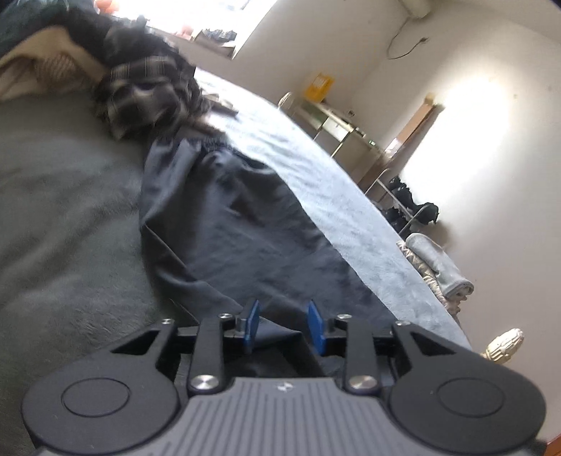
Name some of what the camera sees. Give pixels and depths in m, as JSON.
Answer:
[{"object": "plaid cloth", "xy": [145, 93], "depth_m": 0.331}, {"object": "pale blue sheet", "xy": [317, 183], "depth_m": 0.708}]

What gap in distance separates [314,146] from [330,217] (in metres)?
0.738

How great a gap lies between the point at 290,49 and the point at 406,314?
234.0 centimetres

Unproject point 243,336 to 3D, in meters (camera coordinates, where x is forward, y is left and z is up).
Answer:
(0.097, 0.014, -0.042)

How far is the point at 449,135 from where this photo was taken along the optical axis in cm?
164.7

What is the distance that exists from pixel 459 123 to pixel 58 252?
7.380 ft

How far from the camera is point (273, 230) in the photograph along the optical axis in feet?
1.099

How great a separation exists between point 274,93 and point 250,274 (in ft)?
7.585

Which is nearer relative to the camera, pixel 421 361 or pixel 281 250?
pixel 421 361

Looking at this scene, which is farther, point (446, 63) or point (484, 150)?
point (446, 63)

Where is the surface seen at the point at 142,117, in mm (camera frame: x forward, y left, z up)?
(327, 197, 162)

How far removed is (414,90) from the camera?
1.935 m

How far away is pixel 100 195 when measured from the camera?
8.90 inches

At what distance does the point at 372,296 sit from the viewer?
338mm

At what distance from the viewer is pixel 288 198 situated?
0.382 metres

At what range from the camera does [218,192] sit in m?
0.328

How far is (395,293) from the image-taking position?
443mm

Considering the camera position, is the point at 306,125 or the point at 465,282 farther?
the point at 306,125
